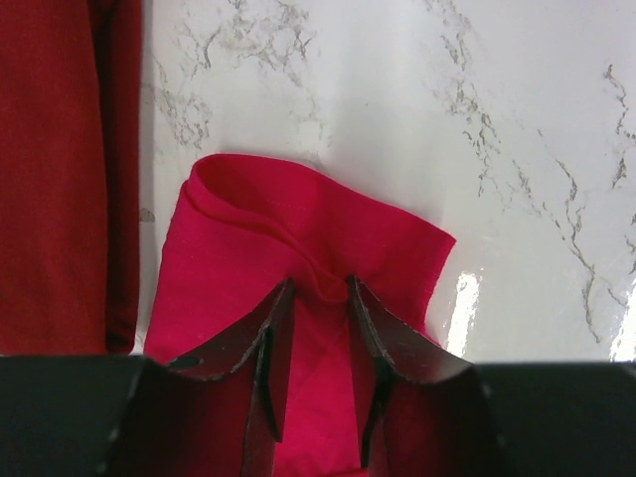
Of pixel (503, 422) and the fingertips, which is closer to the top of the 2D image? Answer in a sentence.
The fingertips are nearer the top of the 2D image than pixel (503, 422).

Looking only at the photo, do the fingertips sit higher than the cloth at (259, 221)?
No.

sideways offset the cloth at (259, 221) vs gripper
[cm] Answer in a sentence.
Laterally, the cloth at (259, 221) lies away from the gripper tips by 2.3 centimetres to the left.

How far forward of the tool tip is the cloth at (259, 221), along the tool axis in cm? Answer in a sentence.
The forward distance from the fingertips along the gripper's pointing direction to the cloth at (259, 221) is 2.0 centimetres.

